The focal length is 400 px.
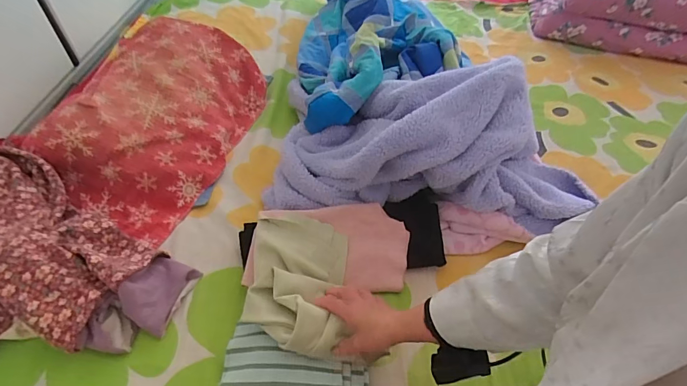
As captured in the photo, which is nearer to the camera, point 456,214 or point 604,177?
point 456,214

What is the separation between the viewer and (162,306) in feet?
1.974

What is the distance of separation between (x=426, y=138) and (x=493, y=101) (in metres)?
0.157

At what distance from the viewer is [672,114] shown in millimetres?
1139

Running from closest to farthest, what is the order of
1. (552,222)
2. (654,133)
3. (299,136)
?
(552,222), (299,136), (654,133)

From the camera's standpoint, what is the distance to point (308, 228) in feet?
2.207

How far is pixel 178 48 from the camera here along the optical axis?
2.995ft

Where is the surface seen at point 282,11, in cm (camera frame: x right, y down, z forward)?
(-19.4, -58.0, 127.9)

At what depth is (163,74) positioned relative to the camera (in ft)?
2.820

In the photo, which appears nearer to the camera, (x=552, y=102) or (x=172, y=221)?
(x=172, y=221)

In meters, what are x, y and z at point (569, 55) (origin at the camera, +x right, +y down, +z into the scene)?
(0.740, -0.450, 1.311)

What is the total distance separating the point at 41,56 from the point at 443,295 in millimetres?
1030

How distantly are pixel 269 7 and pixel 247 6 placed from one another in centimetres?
8.9

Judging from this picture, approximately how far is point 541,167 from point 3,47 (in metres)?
1.205

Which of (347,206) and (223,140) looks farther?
(223,140)

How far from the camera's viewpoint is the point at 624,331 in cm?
24.1

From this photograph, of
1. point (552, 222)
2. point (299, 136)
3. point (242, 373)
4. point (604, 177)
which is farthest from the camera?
point (604, 177)

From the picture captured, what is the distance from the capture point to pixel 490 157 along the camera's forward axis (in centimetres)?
68.4

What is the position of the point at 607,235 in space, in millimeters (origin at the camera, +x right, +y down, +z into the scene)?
(212, 34, 321)

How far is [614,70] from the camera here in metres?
1.279

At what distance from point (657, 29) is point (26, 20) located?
1.738 m

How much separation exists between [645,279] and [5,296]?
2.294ft

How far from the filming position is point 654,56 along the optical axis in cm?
132.3
